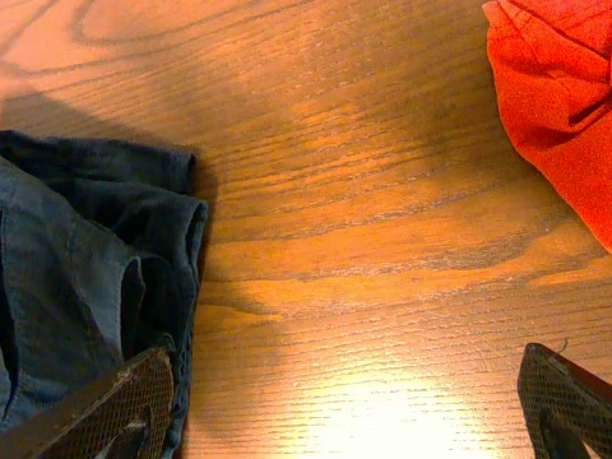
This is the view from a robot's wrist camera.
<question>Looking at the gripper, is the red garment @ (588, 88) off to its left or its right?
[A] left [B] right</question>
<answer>[B]</answer>
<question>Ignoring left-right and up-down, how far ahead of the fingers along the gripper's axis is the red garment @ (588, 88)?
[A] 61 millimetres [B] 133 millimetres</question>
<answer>[B]</answer>
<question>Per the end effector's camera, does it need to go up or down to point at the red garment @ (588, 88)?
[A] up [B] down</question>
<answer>[A]</answer>
